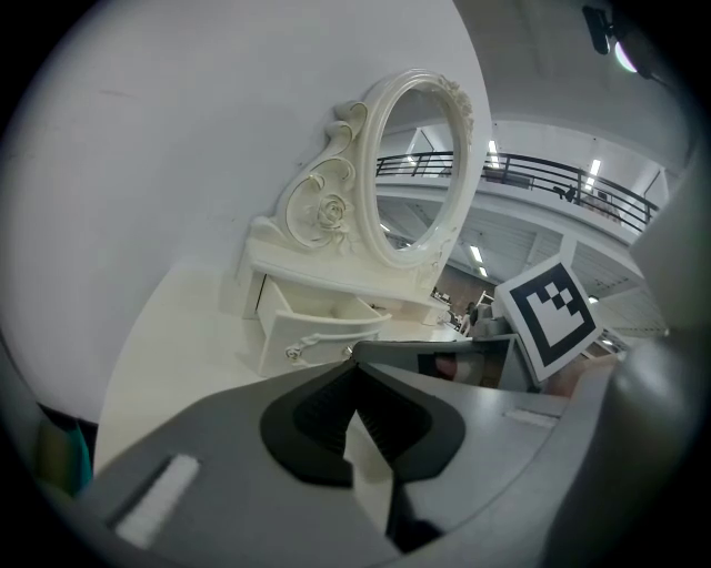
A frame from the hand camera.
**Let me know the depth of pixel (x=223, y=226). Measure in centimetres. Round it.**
24 centimeters or so.

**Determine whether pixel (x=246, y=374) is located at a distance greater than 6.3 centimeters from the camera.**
yes

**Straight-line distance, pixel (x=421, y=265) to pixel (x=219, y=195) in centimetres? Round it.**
About 62 centimeters apart.

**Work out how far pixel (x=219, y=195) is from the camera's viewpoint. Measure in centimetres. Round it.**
Approximately 22 centimeters.

